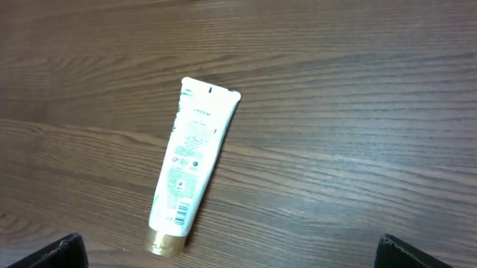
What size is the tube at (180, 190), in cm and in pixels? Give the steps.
True size ~ 21.5 cm
Edge pixels: (162, 255), (212, 84)
Apparent size = sqrt((212 - 162)**2 + (255 - 84)**2) = 178 px
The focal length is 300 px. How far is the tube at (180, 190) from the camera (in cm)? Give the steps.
Distance from the camera = focal length * true size / apparent size = 300 * 21.5 / 178 = 36.2 cm
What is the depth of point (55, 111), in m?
0.508
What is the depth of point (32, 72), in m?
0.551
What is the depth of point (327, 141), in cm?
33.5
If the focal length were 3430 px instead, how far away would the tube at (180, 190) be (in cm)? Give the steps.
Distance from the camera = focal length * true size / apparent size = 3430 * 21.5 / 178 = 414.3 cm
